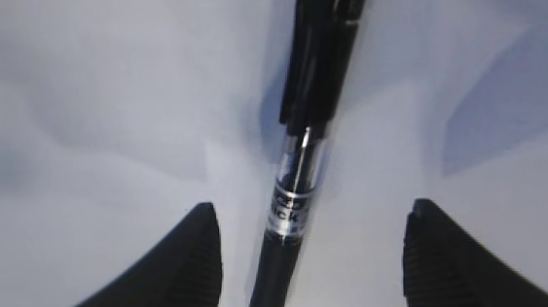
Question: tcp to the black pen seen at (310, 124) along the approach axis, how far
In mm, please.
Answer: 11 mm more.

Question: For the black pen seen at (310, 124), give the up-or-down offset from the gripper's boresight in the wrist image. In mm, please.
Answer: Jog 20 mm up.

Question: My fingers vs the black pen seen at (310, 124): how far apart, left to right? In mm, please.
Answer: About 1 mm to the right, I think.

